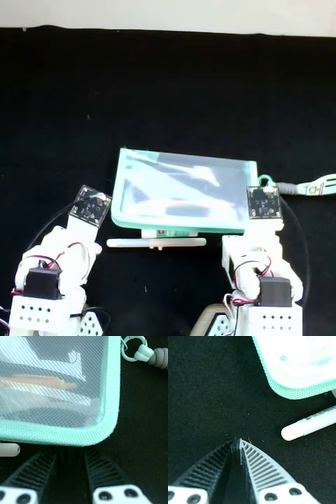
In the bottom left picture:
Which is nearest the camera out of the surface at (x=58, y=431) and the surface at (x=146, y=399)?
The surface at (x=58, y=431).

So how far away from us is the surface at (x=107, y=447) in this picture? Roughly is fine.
154 millimeters.

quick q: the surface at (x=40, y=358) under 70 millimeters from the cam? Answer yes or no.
No.

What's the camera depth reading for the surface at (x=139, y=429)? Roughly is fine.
158 millimeters.

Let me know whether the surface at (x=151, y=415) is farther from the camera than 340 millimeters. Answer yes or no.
No.

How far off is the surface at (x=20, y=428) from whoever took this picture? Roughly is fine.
106 millimeters.

